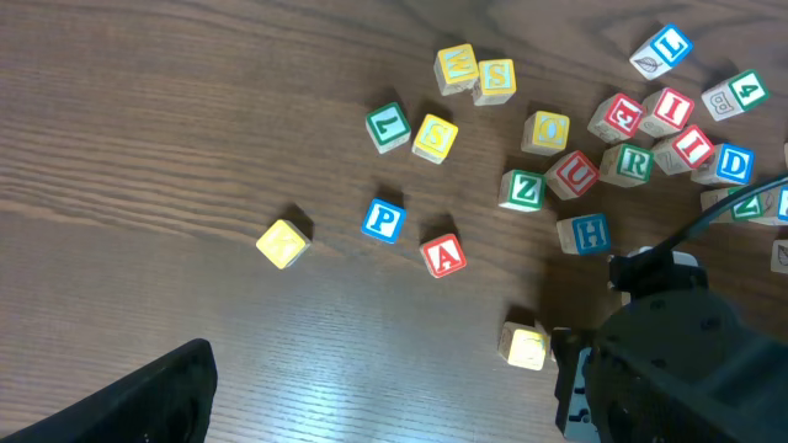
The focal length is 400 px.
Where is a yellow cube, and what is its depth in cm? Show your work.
Position in the image: (434, 142)
Endpoints: (426, 157), (443, 121)
Size in the image = sqrt((443 - 426)^2 + (157 - 121)^2) = 40 px
Physical size ≈ 3.4 cm
Distance = focal length * physical size / size in the image = 400 * 3.4 / 40 = 34.0 cm
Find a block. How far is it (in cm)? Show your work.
Position in the image: (283, 244)
Endpoints: (269, 229), (297, 258)
Size in the image = sqrt((297 - 269)^2 + (258 - 229)^2) = 40 px
Physical size ≈ 3.4 cm
Distance = focal length * physical size / size in the image = 400 * 3.4 / 40 = 34.0 cm
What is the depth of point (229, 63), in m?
0.366
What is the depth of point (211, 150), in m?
0.361
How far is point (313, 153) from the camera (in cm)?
36.5
